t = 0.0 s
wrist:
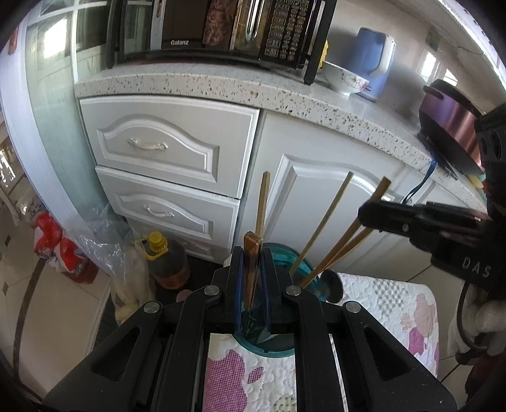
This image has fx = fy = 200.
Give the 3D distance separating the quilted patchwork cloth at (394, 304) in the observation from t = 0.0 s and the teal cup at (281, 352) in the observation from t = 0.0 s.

0.349 metres

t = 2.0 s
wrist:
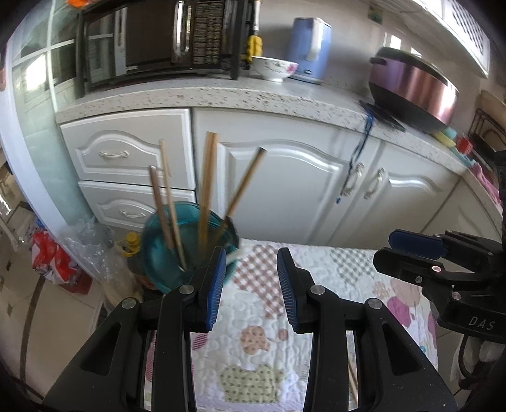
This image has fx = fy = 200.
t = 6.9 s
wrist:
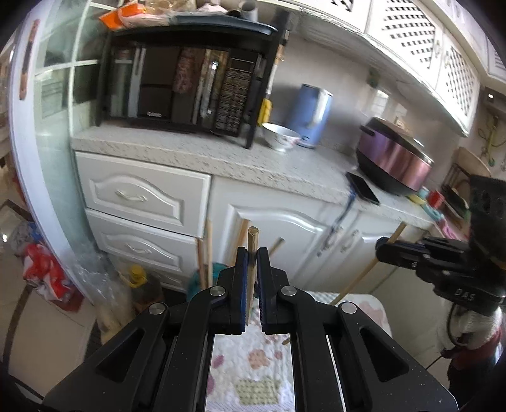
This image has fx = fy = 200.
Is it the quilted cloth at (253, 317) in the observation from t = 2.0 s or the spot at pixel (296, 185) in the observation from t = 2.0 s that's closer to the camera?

the quilted cloth at (253, 317) in the observation from t = 2.0 s

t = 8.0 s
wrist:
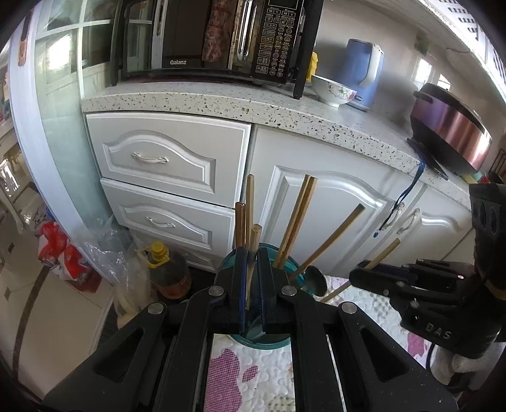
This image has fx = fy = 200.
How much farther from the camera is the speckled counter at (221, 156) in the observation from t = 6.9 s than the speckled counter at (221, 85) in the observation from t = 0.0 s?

0.184 metres

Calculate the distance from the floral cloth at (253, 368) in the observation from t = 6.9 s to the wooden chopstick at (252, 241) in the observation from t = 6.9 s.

0.363 metres

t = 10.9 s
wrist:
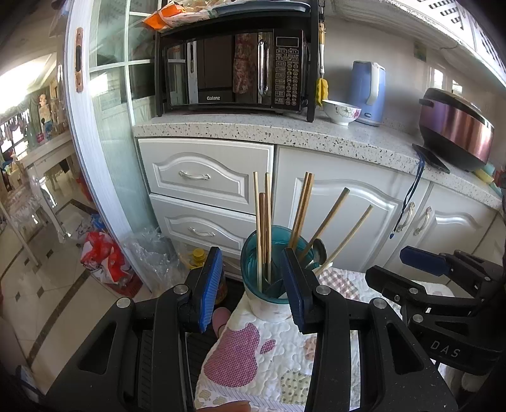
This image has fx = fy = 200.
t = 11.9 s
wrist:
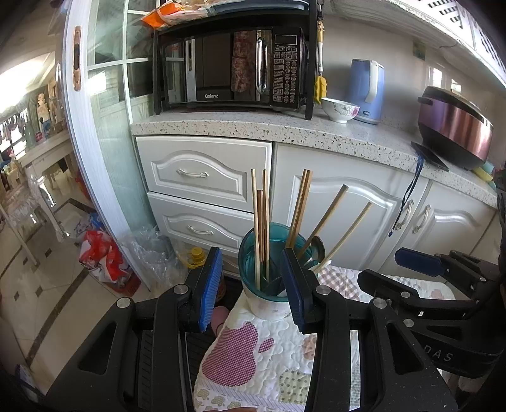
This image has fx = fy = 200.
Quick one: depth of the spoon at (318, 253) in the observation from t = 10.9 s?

0.279 metres

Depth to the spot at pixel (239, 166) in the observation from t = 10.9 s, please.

0.499 metres

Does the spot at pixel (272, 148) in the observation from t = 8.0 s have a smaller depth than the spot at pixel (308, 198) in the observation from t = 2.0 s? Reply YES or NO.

YES

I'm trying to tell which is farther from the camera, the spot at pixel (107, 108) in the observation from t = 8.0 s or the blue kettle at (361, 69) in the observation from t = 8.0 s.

the blue kettle at (361, 69) in the observation from t = 8.0 s

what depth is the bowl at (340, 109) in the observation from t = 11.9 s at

0.449 metres

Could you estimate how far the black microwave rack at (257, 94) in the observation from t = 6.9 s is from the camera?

0.436 metres

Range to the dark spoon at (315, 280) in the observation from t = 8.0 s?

0.205 metres

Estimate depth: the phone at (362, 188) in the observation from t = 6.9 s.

0.506 metres

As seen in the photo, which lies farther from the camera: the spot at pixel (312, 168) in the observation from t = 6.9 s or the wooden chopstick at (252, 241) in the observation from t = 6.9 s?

the spot at pixel (312, 168) in the observation from t = 6.9 s

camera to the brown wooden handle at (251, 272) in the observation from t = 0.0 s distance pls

0.118 metres

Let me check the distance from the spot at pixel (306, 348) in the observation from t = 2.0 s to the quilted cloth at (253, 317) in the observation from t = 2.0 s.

0.105 metres

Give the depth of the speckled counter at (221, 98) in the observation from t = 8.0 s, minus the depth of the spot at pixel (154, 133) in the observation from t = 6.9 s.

-0.178 metres

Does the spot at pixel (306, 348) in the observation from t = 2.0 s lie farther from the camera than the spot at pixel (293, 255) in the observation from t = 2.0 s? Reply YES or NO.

NO

